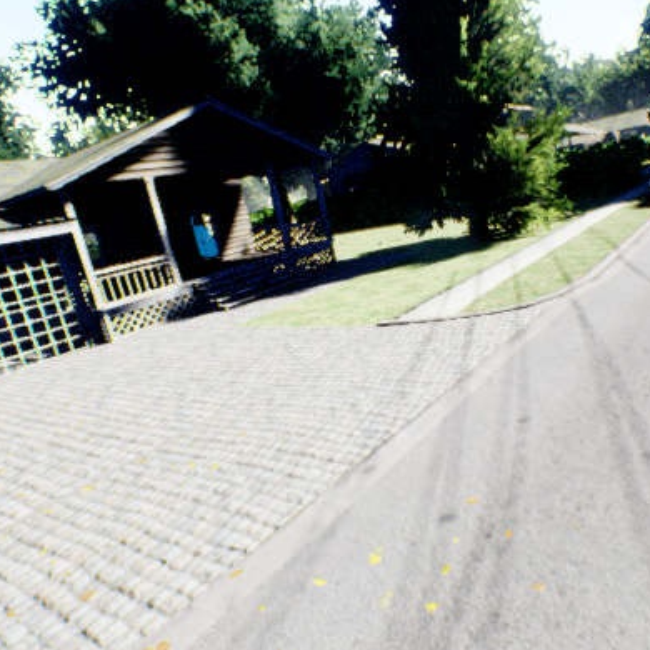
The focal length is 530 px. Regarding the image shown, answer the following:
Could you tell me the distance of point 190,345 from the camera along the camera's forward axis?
13650mm

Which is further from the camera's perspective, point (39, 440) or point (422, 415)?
point (39, 440)

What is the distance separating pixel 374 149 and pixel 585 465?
41.1m

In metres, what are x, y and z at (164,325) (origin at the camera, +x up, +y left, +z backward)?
(0.01, 4.78, -17.43)

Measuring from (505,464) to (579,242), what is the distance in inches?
482

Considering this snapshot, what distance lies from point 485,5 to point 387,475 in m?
19.3

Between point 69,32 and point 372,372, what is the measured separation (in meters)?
31.8

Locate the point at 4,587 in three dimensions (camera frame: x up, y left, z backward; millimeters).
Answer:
(-2270, 2719, -5238)

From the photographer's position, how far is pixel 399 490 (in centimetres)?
502

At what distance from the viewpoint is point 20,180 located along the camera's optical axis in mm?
21165

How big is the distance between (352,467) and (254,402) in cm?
314

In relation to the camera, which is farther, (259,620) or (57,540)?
(57,540)

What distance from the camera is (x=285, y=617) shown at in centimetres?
389

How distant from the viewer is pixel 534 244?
16509 millimetres

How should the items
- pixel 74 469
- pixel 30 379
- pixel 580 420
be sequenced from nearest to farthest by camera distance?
1. pixel 580 420
2. pixel 74 469
3. pixel 30 379

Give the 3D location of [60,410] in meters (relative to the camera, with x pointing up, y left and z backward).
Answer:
(-1.54, 4.68, -10.67)

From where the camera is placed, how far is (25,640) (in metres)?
4.44

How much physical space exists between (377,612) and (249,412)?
4.65 m

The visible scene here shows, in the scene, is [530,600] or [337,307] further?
[337,307]

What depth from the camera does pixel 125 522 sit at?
5.77m

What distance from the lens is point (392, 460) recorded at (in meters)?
5.58

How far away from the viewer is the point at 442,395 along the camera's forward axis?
22.5 ft

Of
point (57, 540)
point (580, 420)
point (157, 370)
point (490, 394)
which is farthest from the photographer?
point (157, 370)
